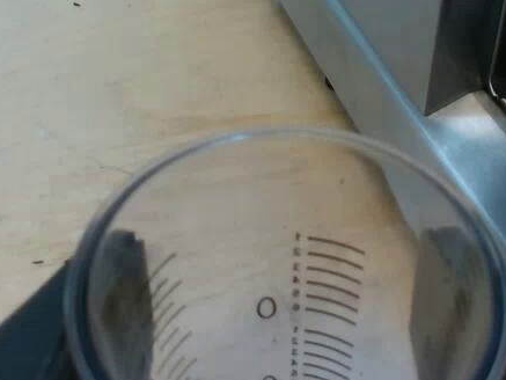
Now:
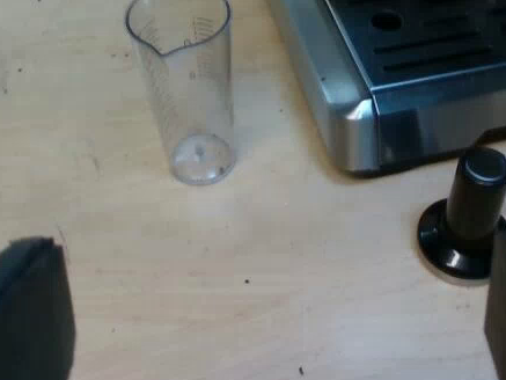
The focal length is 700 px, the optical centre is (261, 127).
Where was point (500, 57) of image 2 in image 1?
out of view
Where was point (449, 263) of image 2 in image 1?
out of view
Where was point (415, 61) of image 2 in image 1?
out of view
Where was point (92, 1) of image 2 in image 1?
[4, 139]
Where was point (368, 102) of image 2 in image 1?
out of view
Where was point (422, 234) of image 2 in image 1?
out of view
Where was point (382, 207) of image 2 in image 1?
out of view
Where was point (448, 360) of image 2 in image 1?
out of view
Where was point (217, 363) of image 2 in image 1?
out of view
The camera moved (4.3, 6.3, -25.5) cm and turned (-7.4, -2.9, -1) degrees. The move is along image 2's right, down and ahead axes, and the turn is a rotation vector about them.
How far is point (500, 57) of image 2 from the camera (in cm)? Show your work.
Match in image 1: out of view, so can't triangulate
Depth ≈ 39.5 cm
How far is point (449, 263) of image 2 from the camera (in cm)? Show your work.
Match in image 1: out of view, so can't triangulate
Depth ≈ 35.8 cm
